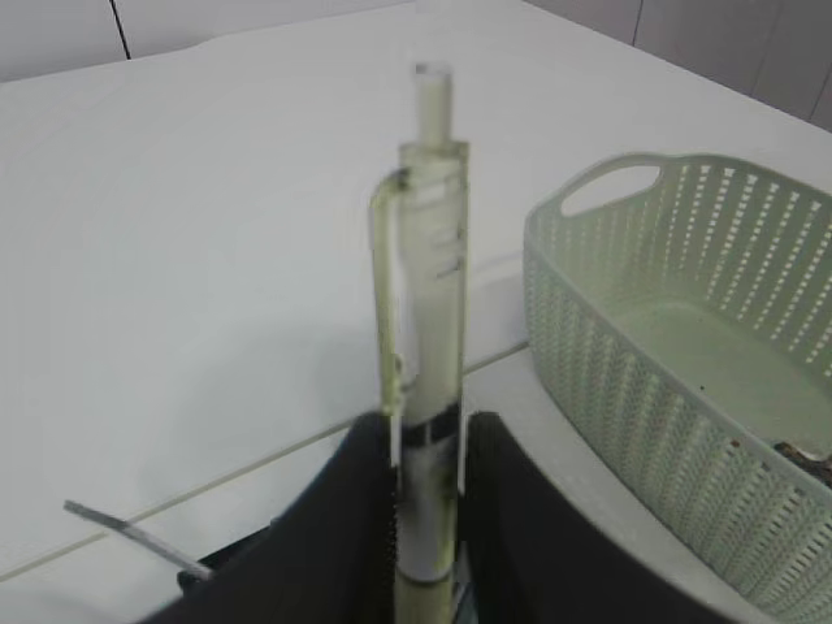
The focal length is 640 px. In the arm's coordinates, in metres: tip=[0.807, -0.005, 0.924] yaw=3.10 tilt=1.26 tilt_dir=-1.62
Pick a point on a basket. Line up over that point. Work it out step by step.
Basket: at (680, 298)
Going straight down, the gripper lands at: (429, 459)
Gap right in the picture ≈ 0.160 m
Gap up in the picture ≈ 0.228 m
Picture right, in the arm's axes = (cos(yaw), sin(yaw)) = (cos(3.10), sin(3.10)) = (-0.999, 0.042)
Picture up, in the arm's axes = (-sin(yaw), cos(yaw)) = (-0.042, -0.999)
Move = gap right * picture right + gap up * picture up = 0.160 * (-0.999, 0.042) + 0.228 * (-0.042, -0.999) = (-0.169, -0.221) m
Target = tip + move = (0.807, -0.005) + (-0.169, -0.221) = (0.638, -0.226) m
Length of the move = sqrt((-0.169)^2 + (-0.221)^2) = 0.278 m
Already lined up (within 0.02 m)? 0.278 >= 0.02, so no
